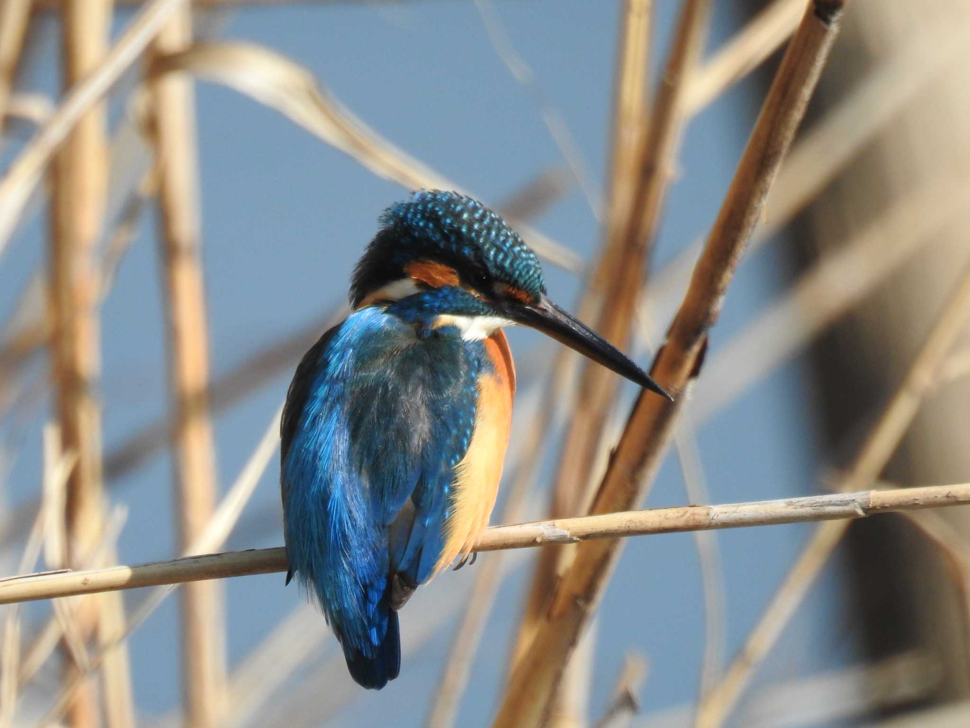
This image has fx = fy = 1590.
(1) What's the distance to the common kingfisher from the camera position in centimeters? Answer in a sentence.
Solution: From the lens, the common kingfisher is about 37.4 centimetres away.
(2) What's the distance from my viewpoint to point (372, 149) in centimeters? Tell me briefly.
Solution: Point (372, 149) lies at roughly 37.8 centimetres from the camera.
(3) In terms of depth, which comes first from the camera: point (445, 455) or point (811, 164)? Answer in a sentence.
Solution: Between point (811, 164) and point (445, 455), the nearer to the camera turns out to be point (445, 455).
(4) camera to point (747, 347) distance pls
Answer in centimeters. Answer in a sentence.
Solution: In this image, the depth of point (747, 347) is roughly 46.9 centimetres.
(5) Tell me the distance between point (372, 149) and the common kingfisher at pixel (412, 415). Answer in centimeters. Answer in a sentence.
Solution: A straight line from point (372, 149) to the common kingfisher at pixel (412, 415) would be 6.4 centimetres long.
